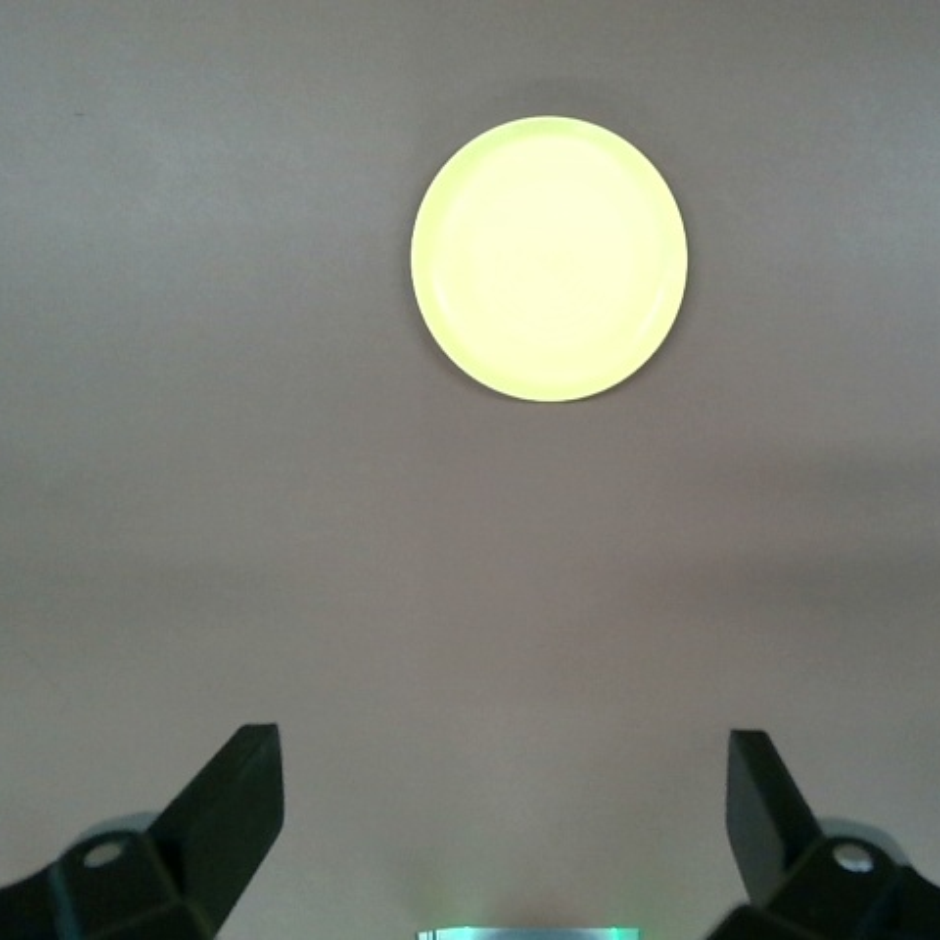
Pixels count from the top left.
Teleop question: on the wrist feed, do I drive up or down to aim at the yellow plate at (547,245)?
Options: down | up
up
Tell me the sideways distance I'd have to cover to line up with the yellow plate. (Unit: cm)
right: 0.4 centimeters
